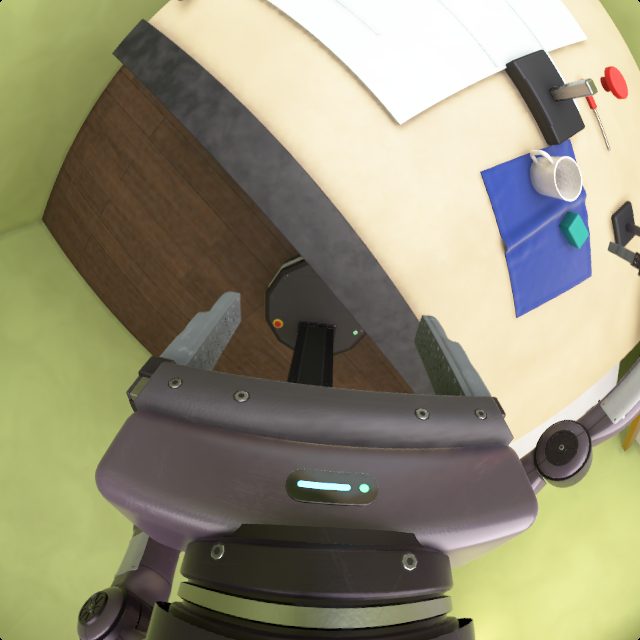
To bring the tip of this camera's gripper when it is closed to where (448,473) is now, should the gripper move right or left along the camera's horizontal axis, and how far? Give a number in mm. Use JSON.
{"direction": "right", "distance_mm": 24}

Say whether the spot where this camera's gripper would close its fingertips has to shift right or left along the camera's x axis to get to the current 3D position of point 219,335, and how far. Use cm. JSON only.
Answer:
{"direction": "left", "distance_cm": 5.6}

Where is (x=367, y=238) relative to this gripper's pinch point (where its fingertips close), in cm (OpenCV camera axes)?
(9.5, -17.2, 39.1)

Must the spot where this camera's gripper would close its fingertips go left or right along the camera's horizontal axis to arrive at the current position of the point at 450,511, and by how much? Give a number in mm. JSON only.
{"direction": "right", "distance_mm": 21}

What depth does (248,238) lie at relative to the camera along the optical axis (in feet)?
4.46

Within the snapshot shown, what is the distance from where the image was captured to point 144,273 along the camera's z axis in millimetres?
1477

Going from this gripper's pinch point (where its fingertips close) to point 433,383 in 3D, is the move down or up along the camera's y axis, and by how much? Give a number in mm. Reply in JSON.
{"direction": "down", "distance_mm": 34}

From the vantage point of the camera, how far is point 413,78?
36.4 cm

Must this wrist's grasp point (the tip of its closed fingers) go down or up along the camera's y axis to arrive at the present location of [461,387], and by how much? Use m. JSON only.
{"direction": "down", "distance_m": 0.030}

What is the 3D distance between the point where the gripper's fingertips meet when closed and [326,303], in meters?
1.07

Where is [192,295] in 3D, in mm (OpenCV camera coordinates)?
(-781, -150, 1537)

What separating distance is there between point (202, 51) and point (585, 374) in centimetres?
160.6

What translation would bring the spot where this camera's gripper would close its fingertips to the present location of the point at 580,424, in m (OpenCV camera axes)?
(0.365, 0.150, 0.075)

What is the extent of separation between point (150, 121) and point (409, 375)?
1.76 m

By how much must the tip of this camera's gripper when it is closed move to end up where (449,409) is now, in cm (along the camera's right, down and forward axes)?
(3.2, 2.8, -9.2)

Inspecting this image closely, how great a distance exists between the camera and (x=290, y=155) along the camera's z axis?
0.46 m

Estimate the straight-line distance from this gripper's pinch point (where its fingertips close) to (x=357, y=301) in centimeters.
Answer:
44.5

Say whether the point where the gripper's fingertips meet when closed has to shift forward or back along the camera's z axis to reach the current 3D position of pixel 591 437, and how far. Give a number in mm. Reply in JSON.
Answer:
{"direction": "forward", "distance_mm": 53}

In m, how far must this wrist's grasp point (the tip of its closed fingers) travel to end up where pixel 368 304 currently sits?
0.45
